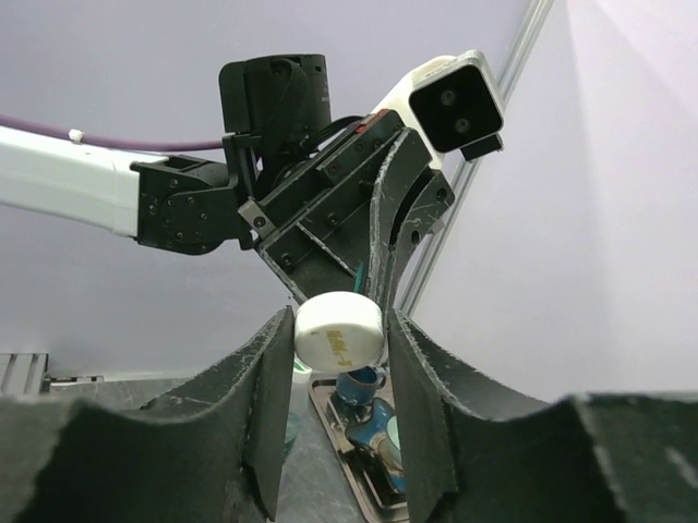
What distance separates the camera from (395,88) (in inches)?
9.55

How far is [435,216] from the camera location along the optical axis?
0.225 m

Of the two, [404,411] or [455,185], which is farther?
[455,185]

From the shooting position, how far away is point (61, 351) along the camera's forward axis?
0.744m

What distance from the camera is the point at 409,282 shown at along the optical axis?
1022 millimetres

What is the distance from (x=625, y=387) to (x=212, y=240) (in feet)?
2.108

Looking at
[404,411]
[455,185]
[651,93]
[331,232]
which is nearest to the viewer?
[404,411]

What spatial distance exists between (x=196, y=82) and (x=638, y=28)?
0.690 m

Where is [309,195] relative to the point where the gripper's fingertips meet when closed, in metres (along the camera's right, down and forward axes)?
(-0.018, -0.056, 0.075)

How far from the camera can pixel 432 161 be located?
24.5 cm

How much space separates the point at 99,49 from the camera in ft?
1.875

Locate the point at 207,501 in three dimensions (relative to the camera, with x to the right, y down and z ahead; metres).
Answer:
(-0.020, 0.034, 0.061)

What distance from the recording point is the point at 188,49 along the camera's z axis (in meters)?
0.615

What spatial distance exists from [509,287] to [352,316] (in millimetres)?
756

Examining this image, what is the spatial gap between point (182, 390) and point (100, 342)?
81.0 centimetres

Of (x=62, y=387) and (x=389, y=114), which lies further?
(x=62, y=387)

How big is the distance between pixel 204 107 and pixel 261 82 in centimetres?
45.9

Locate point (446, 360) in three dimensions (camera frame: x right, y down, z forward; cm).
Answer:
(2.3, 2.3, 9.9)

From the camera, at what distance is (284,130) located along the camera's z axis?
0.870ft

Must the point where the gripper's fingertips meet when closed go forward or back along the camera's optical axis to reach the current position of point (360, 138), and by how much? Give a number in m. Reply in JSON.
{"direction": "forward", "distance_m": 0.065}

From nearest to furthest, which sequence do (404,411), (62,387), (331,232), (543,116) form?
1. (404,411)
2. (331,232)
3. (62,387)
4. (543,116)

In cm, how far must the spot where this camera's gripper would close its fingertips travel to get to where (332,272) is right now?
4.5

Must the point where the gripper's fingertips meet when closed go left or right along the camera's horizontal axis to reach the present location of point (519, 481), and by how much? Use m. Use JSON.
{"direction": "right", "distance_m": 0.021}

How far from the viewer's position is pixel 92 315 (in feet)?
2.421

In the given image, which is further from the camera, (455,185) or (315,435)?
(455,185)

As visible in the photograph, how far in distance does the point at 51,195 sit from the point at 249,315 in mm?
609

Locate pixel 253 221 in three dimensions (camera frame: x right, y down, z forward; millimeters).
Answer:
(-46, -20, 211)
